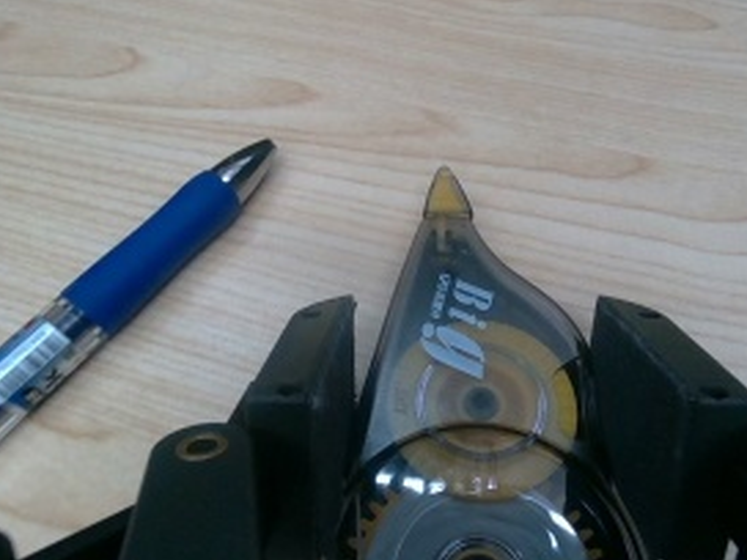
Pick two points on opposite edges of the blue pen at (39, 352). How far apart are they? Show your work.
Physical span ≈ 1.1 cm
Edge pixels: (20, 331), (64, 380)
Span in the image = sqrt((64 - 20)^2 + (380 - 331)^2) = 66 px
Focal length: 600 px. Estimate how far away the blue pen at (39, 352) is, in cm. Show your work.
Distance = focal length * physical span / span in the image = 600 * 1.1 / 66 = 10.0 cm
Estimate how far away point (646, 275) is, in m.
0.124
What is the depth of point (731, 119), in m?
0.146
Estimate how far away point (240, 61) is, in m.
0.159
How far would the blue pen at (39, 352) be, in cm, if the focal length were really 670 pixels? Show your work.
Distance = focal length * physical span / span in the image = 670 * 1.1 / 66 = 11.2 cm
